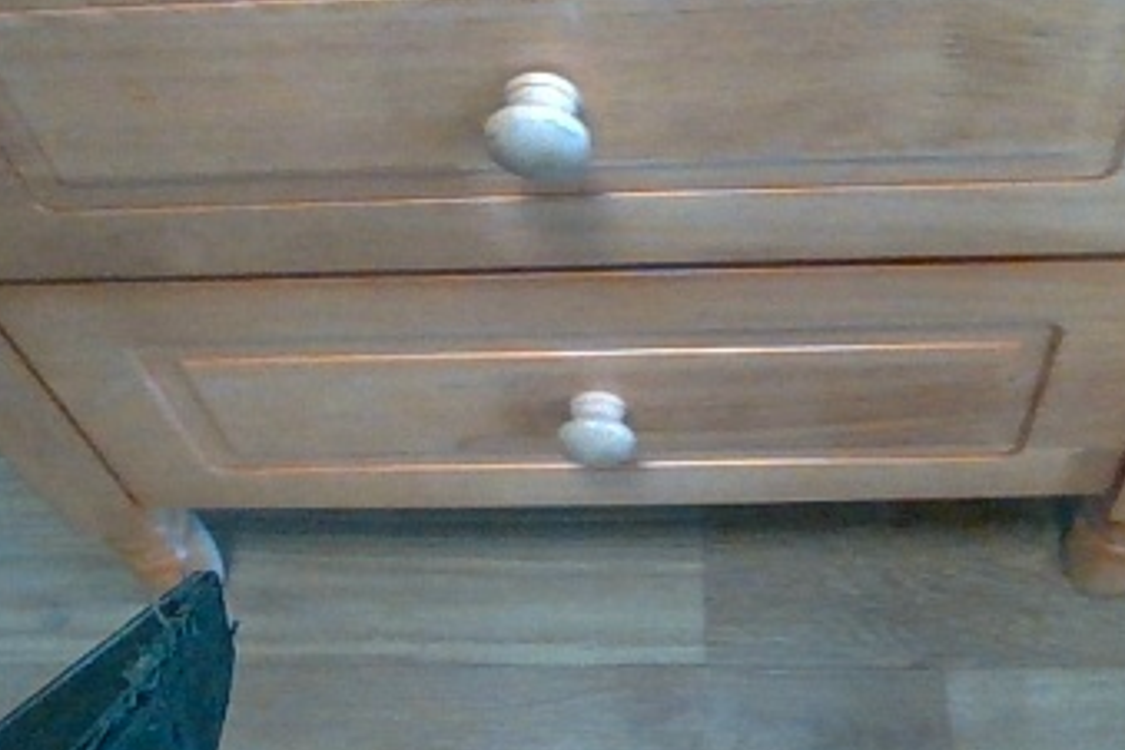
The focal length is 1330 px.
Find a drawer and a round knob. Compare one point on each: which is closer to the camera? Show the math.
Drawer: pixel (774, 379), depth ≈ 42.6 cm
Round knob: pixel (539, 137), depth ≈ 31.0 cm
Compare the depths: 31.0 < 42.6
Answer: round knob
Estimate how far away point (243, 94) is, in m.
0.325
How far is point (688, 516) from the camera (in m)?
0.614
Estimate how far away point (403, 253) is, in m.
0.375
